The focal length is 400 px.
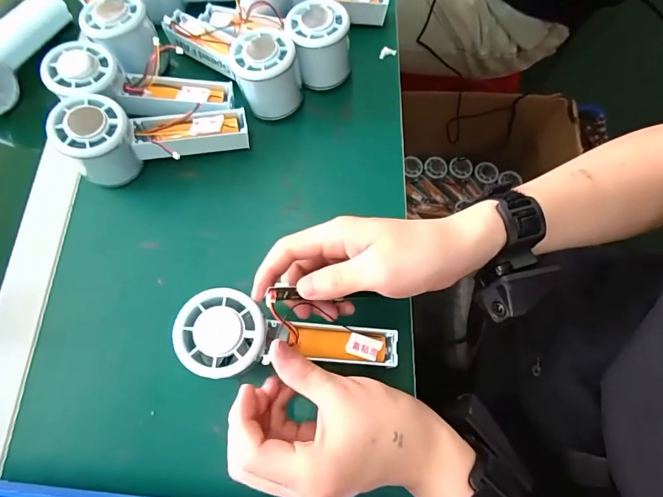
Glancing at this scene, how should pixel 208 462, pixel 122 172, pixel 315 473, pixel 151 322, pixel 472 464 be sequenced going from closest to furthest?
pixel 315 473
pixel 472 464
pixel 208 462
pixel 151 322
pixel 122 172

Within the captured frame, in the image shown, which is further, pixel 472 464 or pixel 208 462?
pixel 208 462

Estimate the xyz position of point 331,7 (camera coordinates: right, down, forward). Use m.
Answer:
(0.000, -0.216, 0.361)

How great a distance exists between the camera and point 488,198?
291 mm

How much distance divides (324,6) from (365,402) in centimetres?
33.4

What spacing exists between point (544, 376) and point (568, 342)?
1.44 inches

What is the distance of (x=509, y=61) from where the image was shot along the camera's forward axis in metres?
0.70

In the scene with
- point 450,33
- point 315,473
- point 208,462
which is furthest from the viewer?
point 450,33

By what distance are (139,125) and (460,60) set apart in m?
0.58

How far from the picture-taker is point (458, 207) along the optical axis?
95.5 centimetres

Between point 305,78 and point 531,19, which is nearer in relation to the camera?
point 305,78

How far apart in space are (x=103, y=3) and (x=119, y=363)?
31.6 cm

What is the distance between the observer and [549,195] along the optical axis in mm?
297

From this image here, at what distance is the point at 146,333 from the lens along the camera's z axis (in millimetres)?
319

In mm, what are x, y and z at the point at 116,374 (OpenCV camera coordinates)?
(-164, 97, 306)

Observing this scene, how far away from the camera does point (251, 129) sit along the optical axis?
1.260ft

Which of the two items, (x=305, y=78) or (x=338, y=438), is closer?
(x=338, y=438)

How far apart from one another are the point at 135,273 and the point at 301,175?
167 mm

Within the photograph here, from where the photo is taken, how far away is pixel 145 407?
30.1 centimetres

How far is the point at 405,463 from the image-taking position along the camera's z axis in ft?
0.76

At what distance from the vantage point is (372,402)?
9.56 inches

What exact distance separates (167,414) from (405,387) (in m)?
0.18

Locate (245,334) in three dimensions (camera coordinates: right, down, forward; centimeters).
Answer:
(-5.7, 5.7, 26.6)
